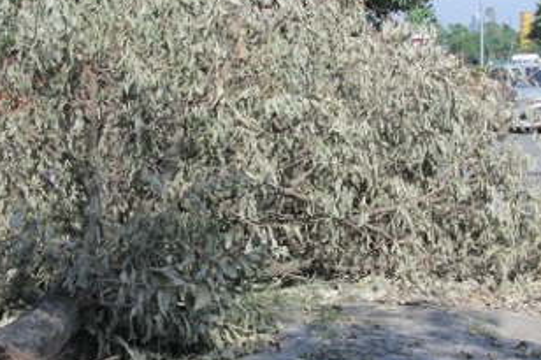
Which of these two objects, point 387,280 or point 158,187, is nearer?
point 158,187

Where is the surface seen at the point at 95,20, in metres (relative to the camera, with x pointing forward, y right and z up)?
(5.79, -1.05, 0.96)

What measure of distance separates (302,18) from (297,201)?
1.36 m

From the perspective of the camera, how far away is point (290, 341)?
5196mm

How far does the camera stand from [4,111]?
6036mm

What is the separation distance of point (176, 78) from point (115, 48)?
0.40 m

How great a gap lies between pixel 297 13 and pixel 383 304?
2.19 metres

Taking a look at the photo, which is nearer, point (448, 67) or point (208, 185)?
point (208, 185)

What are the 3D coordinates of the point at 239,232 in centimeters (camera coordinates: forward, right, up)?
(565, -18, -31)

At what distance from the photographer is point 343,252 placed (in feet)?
21.5

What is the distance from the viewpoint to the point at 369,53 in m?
6.83

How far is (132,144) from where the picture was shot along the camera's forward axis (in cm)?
545

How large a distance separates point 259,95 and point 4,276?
1919 mm

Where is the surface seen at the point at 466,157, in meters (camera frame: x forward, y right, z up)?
(6.65, 1.38, 0.16)

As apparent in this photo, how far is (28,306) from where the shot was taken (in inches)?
221

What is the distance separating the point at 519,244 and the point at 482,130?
2.78 ft

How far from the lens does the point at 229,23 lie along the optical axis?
250 inches

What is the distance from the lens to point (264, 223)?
600 cm

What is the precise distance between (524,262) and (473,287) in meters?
0.49

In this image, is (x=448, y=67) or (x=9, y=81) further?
(x=448, y=67)

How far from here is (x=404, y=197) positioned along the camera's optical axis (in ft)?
21.1
